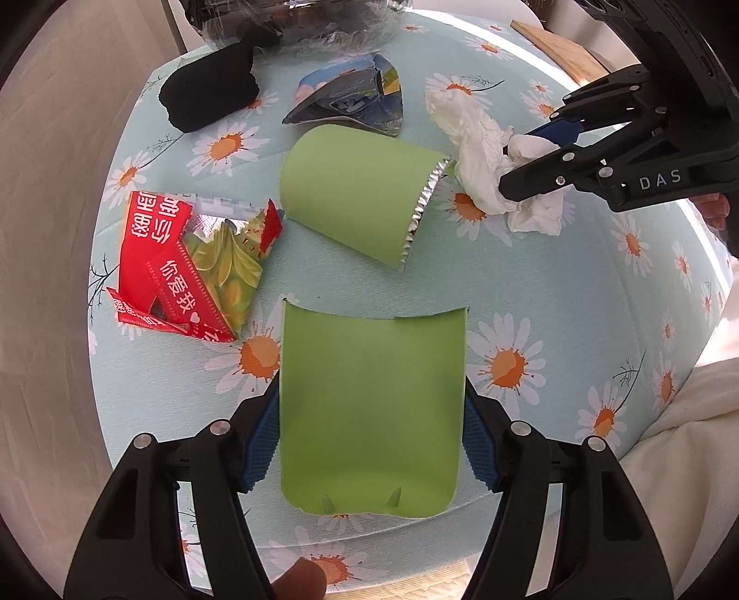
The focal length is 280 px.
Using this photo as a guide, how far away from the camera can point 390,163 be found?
123 millimetres

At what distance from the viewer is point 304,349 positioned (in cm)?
10.8

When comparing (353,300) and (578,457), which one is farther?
(353,300)

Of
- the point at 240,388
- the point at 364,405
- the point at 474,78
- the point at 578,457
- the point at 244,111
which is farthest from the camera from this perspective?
the point at 474,78

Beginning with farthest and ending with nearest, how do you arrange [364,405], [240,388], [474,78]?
[474,78] > [240,388] > [364,405]

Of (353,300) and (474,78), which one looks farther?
(474,78)

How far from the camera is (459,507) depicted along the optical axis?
0.121 metres

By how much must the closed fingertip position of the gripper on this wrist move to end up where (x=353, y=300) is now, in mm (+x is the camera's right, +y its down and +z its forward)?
(-7, -35, 16)

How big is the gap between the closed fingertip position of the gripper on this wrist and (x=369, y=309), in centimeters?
3.4

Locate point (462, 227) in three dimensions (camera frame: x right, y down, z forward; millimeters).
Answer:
(56, -43, 159)

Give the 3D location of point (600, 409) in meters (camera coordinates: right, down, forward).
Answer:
(0.157, 0.074, 0.134)

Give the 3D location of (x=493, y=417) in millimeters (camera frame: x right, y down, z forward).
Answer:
(41, 39, 82)

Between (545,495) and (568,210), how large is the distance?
0.200 metres

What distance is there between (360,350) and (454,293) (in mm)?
63

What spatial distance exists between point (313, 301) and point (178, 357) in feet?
0.287

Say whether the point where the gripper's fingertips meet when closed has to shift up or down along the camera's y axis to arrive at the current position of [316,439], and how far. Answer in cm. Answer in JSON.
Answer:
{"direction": "down", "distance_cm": 1.9}

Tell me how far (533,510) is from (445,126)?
17.0cm

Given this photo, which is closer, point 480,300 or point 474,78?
point 480,300

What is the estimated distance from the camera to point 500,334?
0.144 metres

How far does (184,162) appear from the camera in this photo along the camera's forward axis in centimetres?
16.7

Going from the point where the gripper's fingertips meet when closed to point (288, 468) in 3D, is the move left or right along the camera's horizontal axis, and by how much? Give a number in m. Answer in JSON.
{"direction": "left", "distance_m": 0.030}

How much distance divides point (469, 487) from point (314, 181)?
0.594 feet

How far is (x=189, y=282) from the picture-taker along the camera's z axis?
5.29 inches

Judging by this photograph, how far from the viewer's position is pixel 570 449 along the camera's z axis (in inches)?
2.55

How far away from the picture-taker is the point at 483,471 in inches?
2.78

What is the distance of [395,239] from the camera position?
129mm

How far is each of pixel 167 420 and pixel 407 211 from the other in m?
0.174
